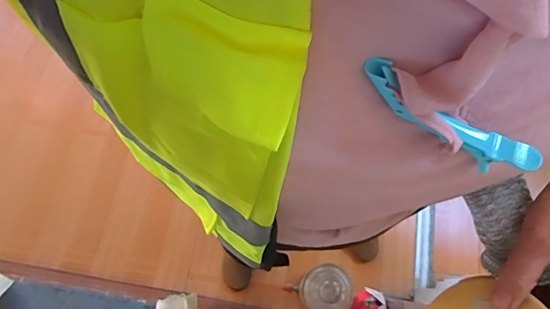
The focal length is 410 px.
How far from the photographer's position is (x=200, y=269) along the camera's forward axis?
1.343 m

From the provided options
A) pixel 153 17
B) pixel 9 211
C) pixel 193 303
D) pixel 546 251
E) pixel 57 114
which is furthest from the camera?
pixel 57 114

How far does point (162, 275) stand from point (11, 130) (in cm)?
71.3

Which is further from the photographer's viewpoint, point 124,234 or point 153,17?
point 124,234

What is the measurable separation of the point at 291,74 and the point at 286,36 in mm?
16

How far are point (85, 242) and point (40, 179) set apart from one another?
280mm

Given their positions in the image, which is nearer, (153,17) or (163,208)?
(153,17)

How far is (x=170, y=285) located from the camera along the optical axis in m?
1.318

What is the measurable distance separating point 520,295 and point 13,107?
62.09 inches

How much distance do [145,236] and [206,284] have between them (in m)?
0.272

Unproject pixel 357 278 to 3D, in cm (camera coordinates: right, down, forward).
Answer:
(26.3, 38.7, 133.3)

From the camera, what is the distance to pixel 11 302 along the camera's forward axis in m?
0.570

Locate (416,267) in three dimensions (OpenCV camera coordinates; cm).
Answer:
(45.4, 35.9, 134.0)

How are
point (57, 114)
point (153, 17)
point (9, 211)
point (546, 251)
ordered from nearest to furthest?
point (153, 17) < point (546, 251) < point (9, 211) < point (57, 114)

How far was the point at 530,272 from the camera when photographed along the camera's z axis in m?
0.300

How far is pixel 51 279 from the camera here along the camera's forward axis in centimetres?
130.2

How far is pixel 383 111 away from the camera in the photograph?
221mm

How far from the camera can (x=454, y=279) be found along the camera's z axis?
1286mm

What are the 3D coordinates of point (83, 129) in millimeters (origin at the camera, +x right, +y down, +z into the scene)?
(-701, -97, 1544)

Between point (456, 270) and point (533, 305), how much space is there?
1.095 meters

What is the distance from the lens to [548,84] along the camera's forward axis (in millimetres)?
225

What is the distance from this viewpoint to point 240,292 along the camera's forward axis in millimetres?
1315
